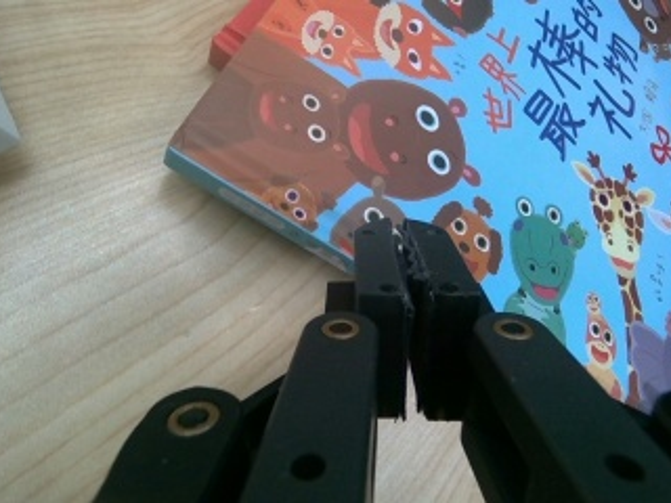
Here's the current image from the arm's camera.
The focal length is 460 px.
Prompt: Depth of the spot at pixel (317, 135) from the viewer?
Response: It's about 12.5 cm away.

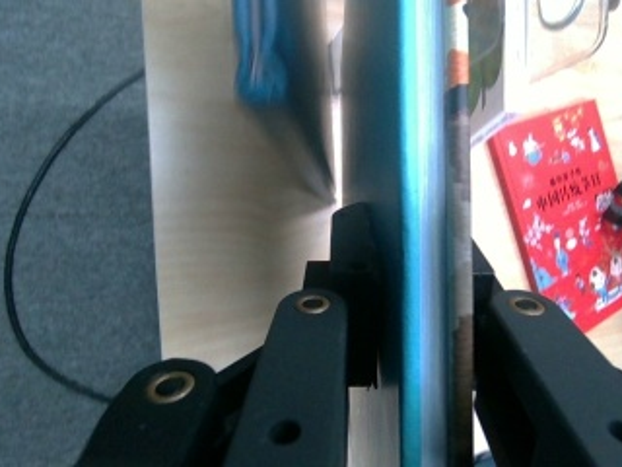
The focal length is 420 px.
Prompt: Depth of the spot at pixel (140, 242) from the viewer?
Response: It's about 92.3 cm away.

